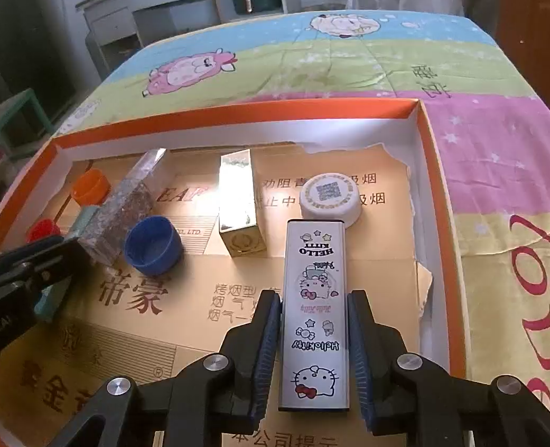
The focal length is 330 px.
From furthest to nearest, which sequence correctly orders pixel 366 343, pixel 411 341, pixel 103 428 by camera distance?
1. pixel 411 341
2. pixel 366 343
3. pixel 103 428

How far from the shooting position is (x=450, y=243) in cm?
10.9

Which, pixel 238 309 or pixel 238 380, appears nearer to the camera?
pixel 238 380

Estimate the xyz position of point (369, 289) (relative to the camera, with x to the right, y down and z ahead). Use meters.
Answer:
(0.039, 0.028, 0.131)

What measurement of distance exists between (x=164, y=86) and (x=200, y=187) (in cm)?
20.1

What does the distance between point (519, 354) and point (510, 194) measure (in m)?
0.094

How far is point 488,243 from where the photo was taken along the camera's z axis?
0.447 feet

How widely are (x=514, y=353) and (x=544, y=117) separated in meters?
0.202

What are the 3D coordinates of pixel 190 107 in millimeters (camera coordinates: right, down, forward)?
(-78, -103, 275)

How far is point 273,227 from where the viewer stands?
162 millimetres

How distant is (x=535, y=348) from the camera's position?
3.91 inches

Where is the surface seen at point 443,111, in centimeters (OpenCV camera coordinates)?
(12.2, -8.3, 20.8)

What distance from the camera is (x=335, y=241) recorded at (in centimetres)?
13.3

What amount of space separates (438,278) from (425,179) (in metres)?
0.053

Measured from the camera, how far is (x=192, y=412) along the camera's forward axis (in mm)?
65

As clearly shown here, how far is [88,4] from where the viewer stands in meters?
1.298

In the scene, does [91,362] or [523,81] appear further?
[523,81]

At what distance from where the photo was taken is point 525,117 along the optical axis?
18.9cm

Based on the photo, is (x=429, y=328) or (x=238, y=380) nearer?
(x=238, y=380)

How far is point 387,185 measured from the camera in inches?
6.44

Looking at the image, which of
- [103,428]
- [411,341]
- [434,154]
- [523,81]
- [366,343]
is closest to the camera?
[103,428]

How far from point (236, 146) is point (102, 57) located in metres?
2.017
